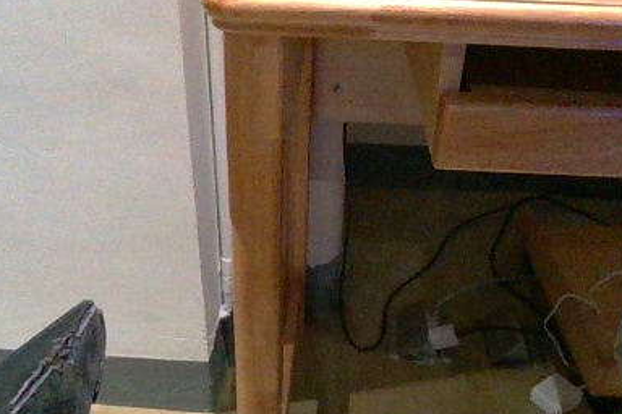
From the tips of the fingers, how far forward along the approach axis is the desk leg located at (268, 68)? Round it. Roughly 12 in.
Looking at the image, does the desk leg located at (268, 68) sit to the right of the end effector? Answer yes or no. No.
